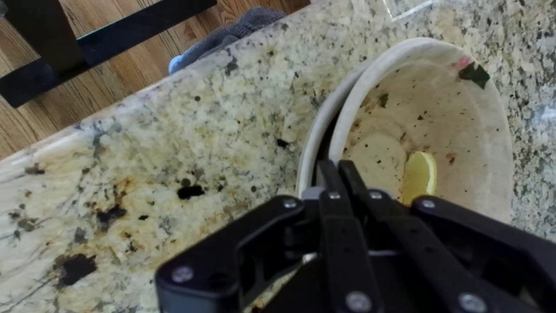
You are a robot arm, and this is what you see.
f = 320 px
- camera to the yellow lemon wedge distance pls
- about 24.7 cm
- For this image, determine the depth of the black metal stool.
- about 57.3 cm
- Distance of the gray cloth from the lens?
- about 37.8 cm
